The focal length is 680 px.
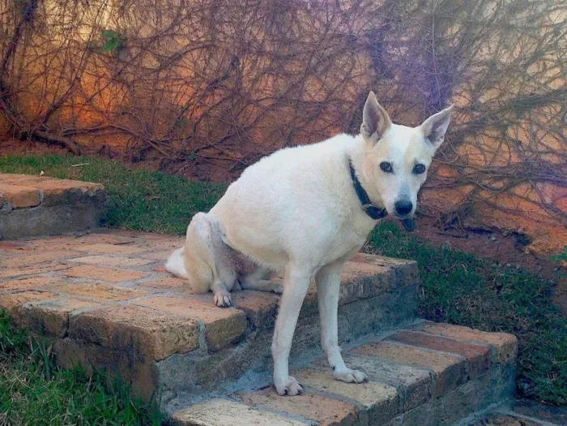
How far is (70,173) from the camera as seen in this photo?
616cm

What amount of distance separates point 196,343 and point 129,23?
5.07m

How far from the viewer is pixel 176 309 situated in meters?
3.02

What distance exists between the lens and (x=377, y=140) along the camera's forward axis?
2918mm

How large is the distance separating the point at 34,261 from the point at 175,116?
3051 mm

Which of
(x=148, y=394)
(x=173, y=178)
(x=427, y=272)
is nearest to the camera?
(x=148, y=394)

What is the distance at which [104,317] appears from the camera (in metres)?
2.82

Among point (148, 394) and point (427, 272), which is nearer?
point (148, 394)

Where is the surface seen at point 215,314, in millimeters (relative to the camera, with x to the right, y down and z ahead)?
(-302, 446, 3012)

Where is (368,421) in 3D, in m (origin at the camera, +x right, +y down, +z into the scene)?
(0.36, 0.88, 2.89)

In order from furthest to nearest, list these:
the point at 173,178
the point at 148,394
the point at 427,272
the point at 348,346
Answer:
the point at 173,178 → the point at 427,272 → the point at 348,346 → the point at 148,394

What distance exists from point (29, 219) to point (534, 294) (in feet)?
11.4

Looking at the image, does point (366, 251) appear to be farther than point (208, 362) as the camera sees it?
Yes

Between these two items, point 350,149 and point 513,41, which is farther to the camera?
point 513,41

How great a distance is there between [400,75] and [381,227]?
1.26 metres

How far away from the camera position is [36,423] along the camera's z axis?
2498 millimetres

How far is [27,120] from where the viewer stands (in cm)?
780

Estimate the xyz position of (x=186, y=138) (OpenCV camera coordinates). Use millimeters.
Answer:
(-953, -734, 6727)

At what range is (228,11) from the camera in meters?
6.43

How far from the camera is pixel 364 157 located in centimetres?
294

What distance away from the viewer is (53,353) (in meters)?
2.94

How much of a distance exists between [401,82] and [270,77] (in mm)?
1309

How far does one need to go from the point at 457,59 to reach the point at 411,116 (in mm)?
548
